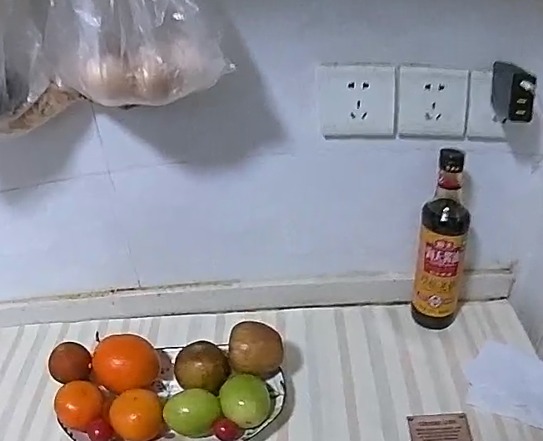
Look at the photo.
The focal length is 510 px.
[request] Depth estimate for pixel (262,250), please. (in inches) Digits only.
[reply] 27.1
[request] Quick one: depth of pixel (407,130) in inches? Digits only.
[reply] 23.4
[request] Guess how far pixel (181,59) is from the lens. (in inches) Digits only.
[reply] 18.1
